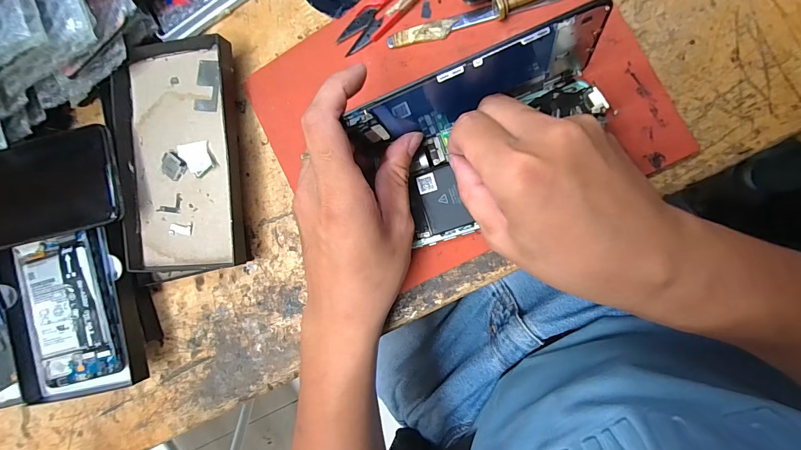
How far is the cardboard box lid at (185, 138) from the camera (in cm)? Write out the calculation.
Edge pixels: (162, 42), (191, 271)
True size ~ 17.8 cm
Size in pixels = sqrt((191 - 162)**2 + (271 - 42)**2) = 231 px
Focal length ~ 380 px
Distance from the camera = focal length * true size / size in pixels = 380 * 17.8 / 231 = 29.3 cm
